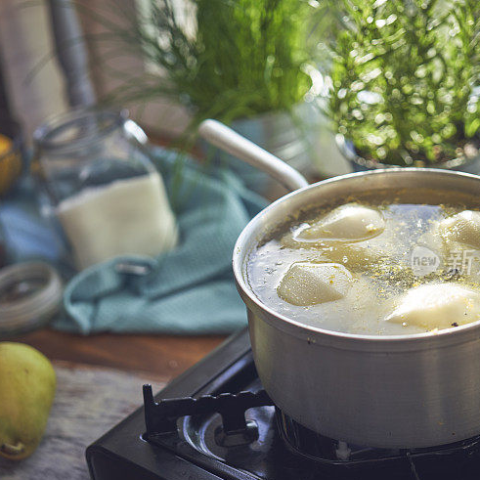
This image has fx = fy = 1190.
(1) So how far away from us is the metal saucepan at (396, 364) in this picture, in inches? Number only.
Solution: 25.3
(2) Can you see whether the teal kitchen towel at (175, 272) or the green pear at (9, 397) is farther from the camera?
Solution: teal kitchen towel
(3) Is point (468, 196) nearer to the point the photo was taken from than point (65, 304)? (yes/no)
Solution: yes
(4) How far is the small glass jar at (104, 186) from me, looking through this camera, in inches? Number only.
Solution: 40.6
